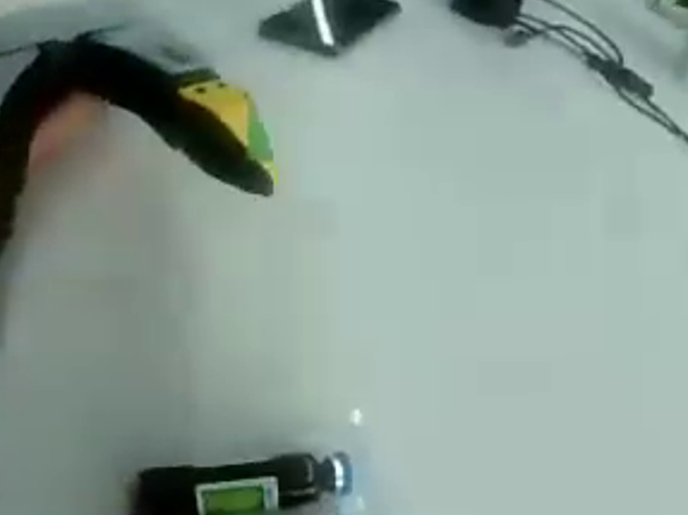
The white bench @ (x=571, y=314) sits 0.25 meters from the camera.
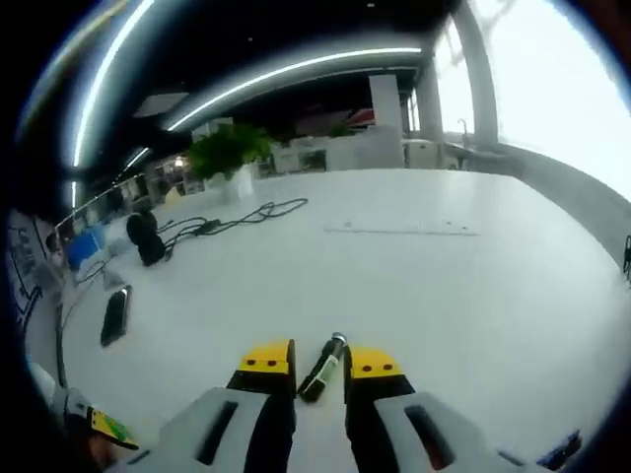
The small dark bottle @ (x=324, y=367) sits 0.15 meters from the camera.
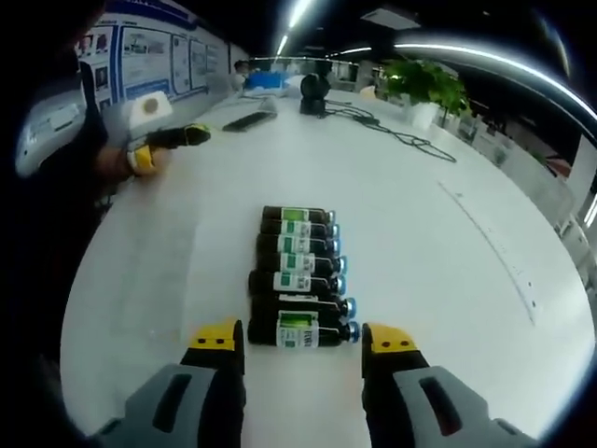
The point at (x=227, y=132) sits 0.41 meters from the camera.
